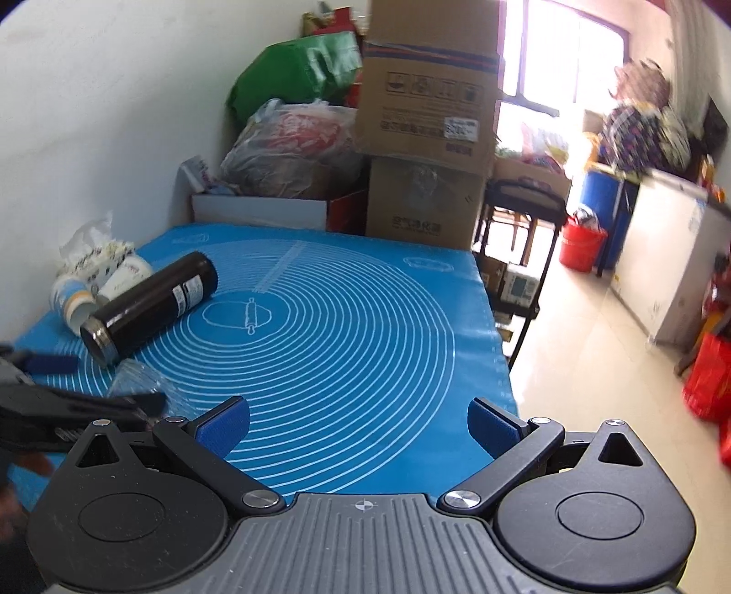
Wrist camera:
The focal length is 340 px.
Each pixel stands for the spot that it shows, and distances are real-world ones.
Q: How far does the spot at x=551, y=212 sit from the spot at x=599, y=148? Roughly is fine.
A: 180 cm
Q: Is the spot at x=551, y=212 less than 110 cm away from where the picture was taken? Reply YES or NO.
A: YES
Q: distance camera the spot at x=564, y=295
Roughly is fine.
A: 161 cm
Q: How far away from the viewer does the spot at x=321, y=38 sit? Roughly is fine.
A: 68 cm
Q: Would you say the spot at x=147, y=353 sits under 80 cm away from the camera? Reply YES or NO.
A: YES
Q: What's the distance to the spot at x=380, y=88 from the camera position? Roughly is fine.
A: 50 cm
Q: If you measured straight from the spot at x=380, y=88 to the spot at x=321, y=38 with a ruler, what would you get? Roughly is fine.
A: 42 cm
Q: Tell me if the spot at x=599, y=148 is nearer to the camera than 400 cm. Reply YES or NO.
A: YES
